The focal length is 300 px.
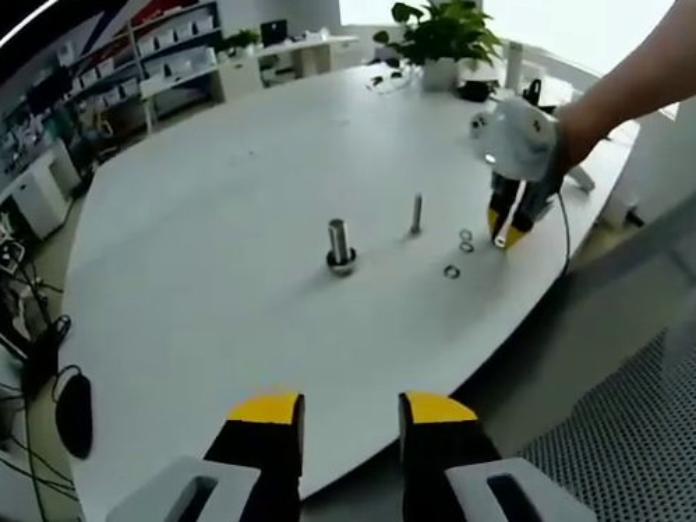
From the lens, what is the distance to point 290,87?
3.271 ft

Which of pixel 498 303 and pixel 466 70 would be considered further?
pixel 466 70

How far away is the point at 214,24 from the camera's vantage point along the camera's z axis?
10.829 feet

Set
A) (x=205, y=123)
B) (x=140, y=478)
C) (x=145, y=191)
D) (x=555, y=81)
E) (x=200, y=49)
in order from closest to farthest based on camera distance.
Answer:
(x=140, y=478) → (x=145, y=191) → (x=205, y=123) → (x=555, y=81) → (x=200, y=49)

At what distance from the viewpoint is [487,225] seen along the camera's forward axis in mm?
388

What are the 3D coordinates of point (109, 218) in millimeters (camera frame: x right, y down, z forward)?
(-542, -98, 506)

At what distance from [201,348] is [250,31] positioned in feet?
11.240

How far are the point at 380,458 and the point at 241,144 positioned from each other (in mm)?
682

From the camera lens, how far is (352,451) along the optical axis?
0.216m

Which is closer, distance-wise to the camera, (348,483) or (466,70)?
(348,483)

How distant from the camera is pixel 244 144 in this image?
639 mm

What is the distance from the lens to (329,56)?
2831mm

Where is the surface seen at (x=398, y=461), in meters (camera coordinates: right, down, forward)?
(0.043, 0.172, 0.210)

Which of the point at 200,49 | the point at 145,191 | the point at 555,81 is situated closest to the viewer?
the point at 145,191

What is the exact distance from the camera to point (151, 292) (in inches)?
13.85

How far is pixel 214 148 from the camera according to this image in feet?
2.148

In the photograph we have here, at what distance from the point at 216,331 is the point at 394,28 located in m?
3.819

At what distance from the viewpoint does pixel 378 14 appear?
2.738m

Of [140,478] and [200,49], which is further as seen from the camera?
[200,49]

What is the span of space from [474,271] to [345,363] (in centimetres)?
19.0

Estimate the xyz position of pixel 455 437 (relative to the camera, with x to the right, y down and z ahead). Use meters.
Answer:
(0.032, 0.052, 0.072)

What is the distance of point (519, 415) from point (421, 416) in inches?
8.36

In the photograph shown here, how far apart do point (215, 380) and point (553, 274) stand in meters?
0.423
